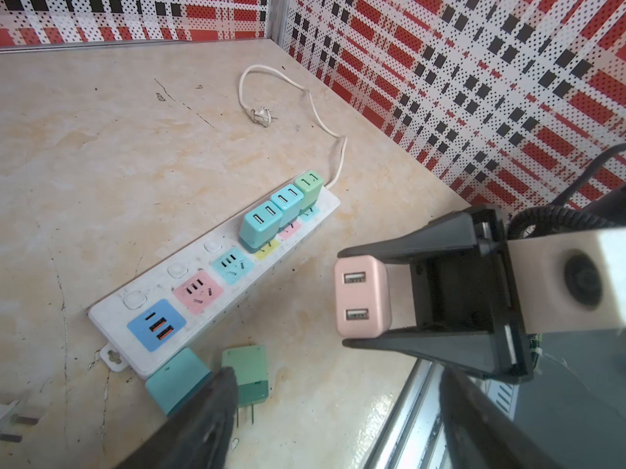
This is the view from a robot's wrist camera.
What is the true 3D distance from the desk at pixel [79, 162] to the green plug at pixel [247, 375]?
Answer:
It's about 32.9 cm.
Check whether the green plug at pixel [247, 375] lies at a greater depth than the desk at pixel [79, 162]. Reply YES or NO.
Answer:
NO
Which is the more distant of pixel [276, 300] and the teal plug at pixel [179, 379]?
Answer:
pixel [276, 300]
